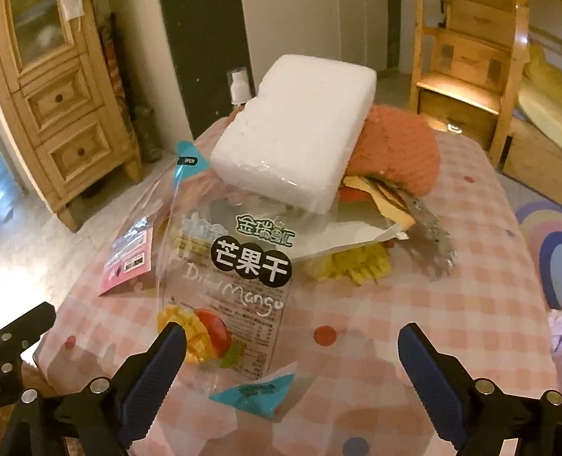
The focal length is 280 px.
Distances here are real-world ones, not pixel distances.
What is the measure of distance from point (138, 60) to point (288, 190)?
1332 millimetres

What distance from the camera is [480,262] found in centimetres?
19.9

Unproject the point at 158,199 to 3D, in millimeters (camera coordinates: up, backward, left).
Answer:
(27, -236, 109)

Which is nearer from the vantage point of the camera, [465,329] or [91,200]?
[465,329]

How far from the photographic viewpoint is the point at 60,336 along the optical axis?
18.9 cm

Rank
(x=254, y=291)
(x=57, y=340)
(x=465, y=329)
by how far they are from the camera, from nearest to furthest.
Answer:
(x=254, y=291) → (x=465, y=329) → (x=57, y=340)

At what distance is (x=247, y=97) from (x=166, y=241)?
328mm

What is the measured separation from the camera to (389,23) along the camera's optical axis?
1.802 m

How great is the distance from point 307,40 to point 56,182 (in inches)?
55.15

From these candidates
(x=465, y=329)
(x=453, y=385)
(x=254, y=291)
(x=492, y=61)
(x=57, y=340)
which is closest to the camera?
(x=453, y=385)

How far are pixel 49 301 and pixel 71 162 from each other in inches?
21.26

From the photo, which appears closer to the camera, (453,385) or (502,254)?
(453,385)

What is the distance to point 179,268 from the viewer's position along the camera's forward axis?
15.2 cm

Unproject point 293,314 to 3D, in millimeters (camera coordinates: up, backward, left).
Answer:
(-60, -190, -9)

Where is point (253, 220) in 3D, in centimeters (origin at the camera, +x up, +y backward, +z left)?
(0.4, -13.8, 1.3)

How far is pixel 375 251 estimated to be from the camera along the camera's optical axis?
0.198m

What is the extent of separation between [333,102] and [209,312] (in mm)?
135

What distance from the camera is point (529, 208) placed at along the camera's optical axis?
0.828 m

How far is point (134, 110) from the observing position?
1.197m

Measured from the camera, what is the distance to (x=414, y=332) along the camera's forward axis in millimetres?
93

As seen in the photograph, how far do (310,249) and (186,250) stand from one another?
0.229 feet

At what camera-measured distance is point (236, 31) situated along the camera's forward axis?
1.002 meters

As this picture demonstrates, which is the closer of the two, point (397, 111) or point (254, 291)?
point (254, 291)
